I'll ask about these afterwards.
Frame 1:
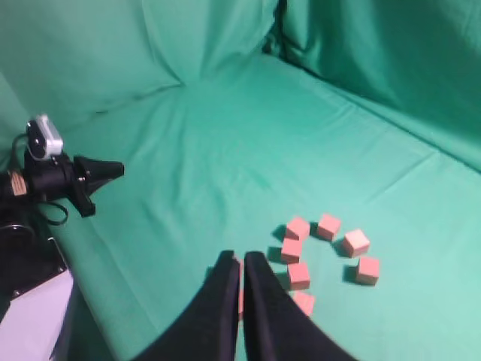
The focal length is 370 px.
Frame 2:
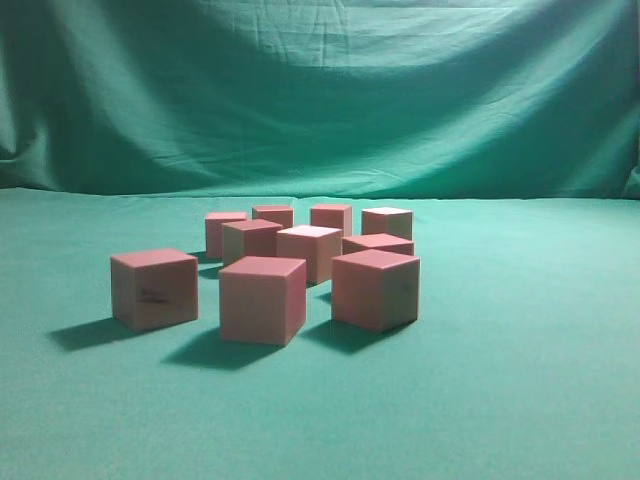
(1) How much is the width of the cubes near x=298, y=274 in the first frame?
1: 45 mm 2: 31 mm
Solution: 2
